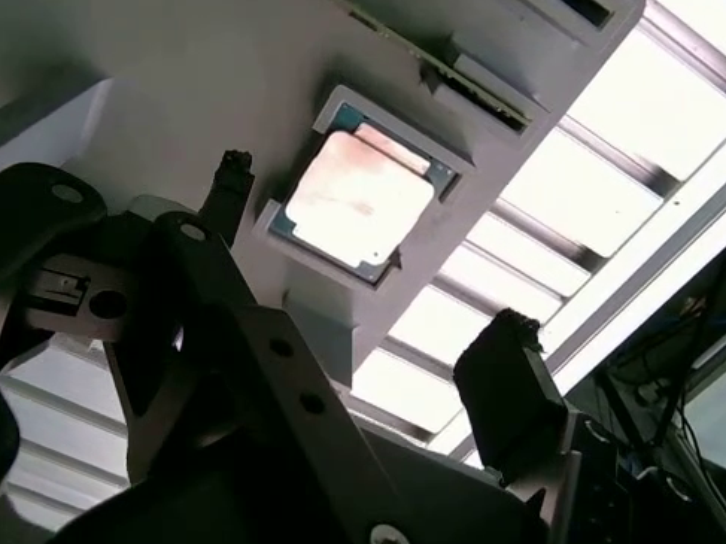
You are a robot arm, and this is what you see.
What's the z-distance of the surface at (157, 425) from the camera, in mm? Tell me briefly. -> The camera is separated from the surface at (157, 425) by 96 mm.
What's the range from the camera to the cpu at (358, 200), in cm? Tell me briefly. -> Along the camera's viewing axis, the cpu at (358, 200) is 21.3 cm out.
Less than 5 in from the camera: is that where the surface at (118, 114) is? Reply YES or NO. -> NO.
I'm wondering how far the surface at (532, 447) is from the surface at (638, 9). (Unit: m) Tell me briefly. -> The surface at (532, 447) lies at a distance from the surface at (638, 9) of about 0.150 m.
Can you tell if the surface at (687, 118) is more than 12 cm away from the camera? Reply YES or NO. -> YES.
